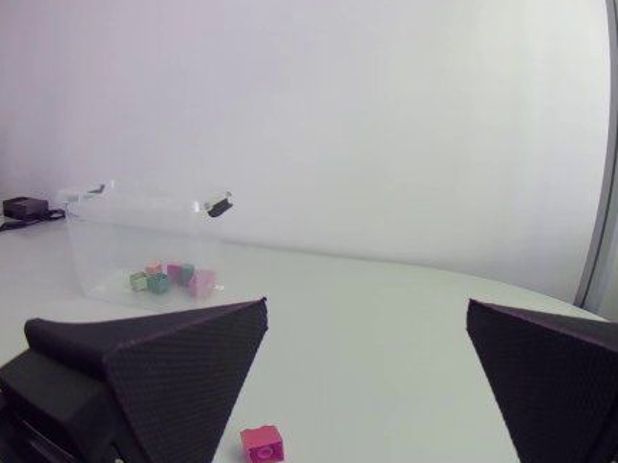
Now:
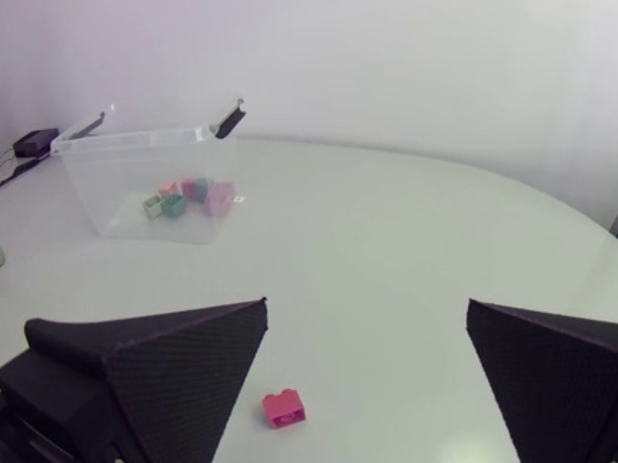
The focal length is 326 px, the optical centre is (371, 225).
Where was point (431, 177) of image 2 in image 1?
[396, 276]
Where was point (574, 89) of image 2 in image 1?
[522, 183]
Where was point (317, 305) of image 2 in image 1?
[294, 369]
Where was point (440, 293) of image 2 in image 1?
[410, 360]
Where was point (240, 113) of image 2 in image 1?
[227, 204]
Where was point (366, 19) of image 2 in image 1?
[335, 135]
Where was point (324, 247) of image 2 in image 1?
[299, 327]
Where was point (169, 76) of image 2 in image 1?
[158, 174]
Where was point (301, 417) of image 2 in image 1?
[279, 457]
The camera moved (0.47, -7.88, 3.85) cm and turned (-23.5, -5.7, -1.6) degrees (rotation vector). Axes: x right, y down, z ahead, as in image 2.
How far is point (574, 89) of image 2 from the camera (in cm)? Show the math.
Match in image 1: (522, 183)
Lens distortion: too large to triangulate
Depth ≈ 60.4 cm
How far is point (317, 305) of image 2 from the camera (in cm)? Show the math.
Match in image 1: (294, 369)
Lens distortion: too large to triangulate
Depth ≈ 36.2 cm
